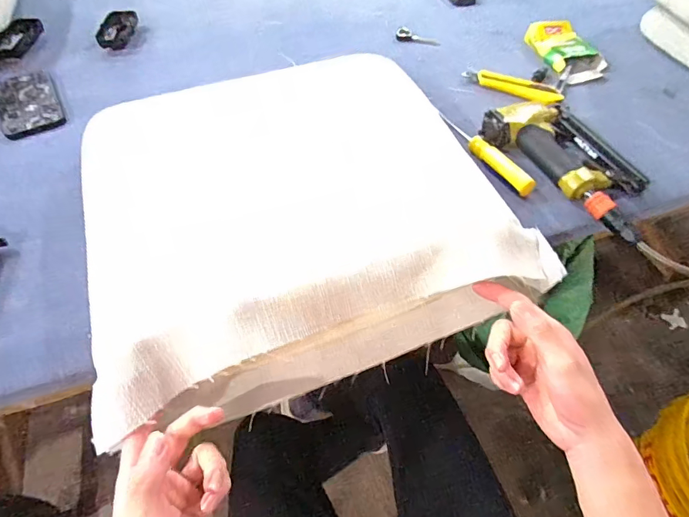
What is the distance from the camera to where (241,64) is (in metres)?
0.76

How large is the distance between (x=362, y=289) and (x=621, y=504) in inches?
11.11

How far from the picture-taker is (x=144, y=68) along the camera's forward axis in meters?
0.75

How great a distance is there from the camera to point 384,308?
42.9 centimetres

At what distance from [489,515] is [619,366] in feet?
3.21

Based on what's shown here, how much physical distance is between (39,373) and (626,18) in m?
1.09

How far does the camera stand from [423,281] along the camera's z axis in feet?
1.40

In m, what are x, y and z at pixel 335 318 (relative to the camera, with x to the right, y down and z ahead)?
(-0.007, 0.058, 0.416)

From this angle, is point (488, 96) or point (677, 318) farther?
point (677, 318)

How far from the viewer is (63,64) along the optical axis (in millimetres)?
758

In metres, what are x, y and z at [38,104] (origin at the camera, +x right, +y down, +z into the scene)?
(-0.462, -0.234, 0.683)

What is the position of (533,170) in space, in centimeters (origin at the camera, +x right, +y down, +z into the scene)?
(25.7, -11.9, 56.5)

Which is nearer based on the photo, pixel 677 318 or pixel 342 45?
pixel 342 45

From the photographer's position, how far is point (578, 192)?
1.722ft

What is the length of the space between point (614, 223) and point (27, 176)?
0.76m

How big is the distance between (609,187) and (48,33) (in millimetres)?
973

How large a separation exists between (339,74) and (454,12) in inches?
15.22

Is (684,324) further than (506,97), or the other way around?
(684,324)

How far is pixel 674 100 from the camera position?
2.179 ft

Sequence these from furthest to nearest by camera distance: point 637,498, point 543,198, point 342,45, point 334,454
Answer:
1. point 342,45
2. point 334,454
3. point 543,198
4. point 637,498

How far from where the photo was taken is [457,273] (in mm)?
425

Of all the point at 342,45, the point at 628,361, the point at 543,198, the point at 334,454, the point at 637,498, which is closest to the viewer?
the point at 637,498

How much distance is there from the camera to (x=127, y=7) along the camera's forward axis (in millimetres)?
851
